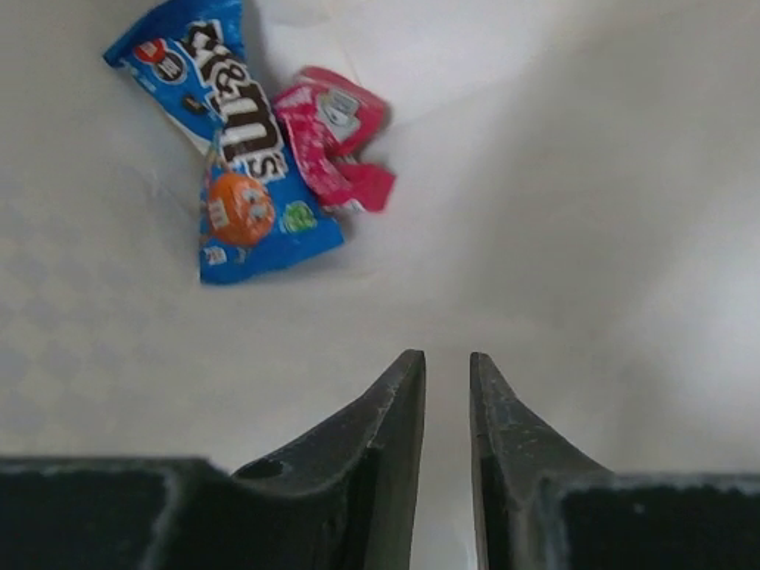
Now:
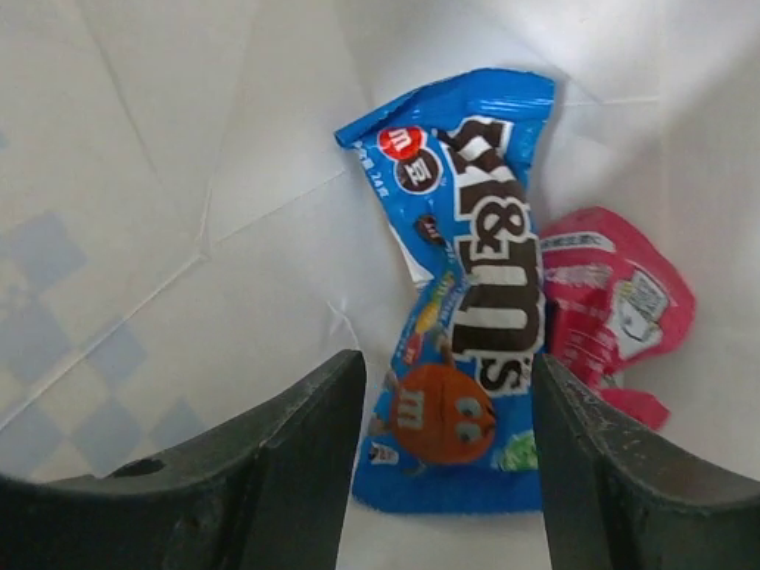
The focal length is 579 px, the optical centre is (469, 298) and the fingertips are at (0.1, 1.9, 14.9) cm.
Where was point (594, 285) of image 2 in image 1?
[304, 102]
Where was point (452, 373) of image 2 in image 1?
[232, 177]
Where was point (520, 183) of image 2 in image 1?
[238, 56]
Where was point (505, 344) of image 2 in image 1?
[257, 147]
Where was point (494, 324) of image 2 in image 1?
[246, 138]
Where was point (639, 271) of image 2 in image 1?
[333, 89]
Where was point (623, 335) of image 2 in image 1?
[333, 125]
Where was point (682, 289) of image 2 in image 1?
[371, 97]
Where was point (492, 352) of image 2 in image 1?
[251, 154]
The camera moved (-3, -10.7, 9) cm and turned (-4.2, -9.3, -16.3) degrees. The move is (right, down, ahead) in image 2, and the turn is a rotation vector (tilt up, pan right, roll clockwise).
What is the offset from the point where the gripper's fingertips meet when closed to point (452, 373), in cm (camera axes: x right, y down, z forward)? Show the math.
In image 1: (232, 177)
Lens distortion: small
Without the rotation = (232, 177) rotated by (4.2, 9.3, 16.3) degrees = (378, 91)
Disparity in y = 91 - 373 = -282 px
Pixels from centre = 91 - 298 = -207 px
Depth = (focal length * move down - pixels from centre * move ahead) / disparity = (579 * (-10.7) - (-207) * 9) / (-282) = (-6195.3 - (-1863)) / (-282) = -4332.3 / (-282) = 15.4 cm
Right of the camera = (x - centre x) * depth / focal length = (452 - 469) * 15.4 / 579 = -0.5 cm
Down from the camera = (y - centre y) * depth / focal length = (373 - 298) * 15.4 / 579 = 2.0 cm
Offset = (right, down, depth) - fingertips = (-0.5, 2.0, 15.4) - (0.1, 1.9, 14.9) = (-0.6, 0.1, 0.5) cm
Between the fingers? yes
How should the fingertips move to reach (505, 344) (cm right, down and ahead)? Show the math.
In image 1: (257, 147)
Lens distortion: small
Without the rotation = (257, 147) rotated by (4.2, 9.3, 16.3) degrees = (409, 68)
Disparity in y = 68 - 344 = -276 px
Pixels from centre = 68 - 298 = -230 px
Depth = (focal length * move down - pixels from centre * move ahead) / disparity = (579 * (-10.7) - (-230) * 9) / (-276) = (-6195.3 - (-2070)) / (-276) = -4125.3 / (-276) = 14.9 cm
Right of the camera = (x - centre x) * depth / focal length = (505 - 469) * 14.9 / 579 = 0.9 cm
Down from the camera = (y - centre y) * depth / focal length = (344 - 298) * 14.9 / 579 = 1.2 cm
Offset = (right, down, depth) - fingertips = (0.9, 1.2, 14.9) - (0.1, 1.9, 14.9) = (0.8, -0.7, 0.0) cm
Between the fingers? maybe
